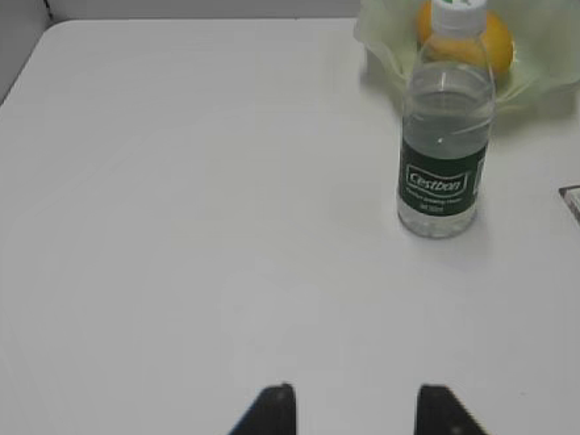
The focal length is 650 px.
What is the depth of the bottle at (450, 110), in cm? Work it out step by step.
Actual size ≈ 5.6 cm
Edges: (404, 102), (492, 118)
Size in pixels = √((492 − 404)² + (118 − 102)²) = 89 px
Depth = focal length × actual size ÷ size in pixels = 650 × 5.6 ÷ 89 = 40.9 cm
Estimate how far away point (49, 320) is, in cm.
42.9
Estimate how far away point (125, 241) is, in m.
0.476
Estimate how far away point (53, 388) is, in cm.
39.5
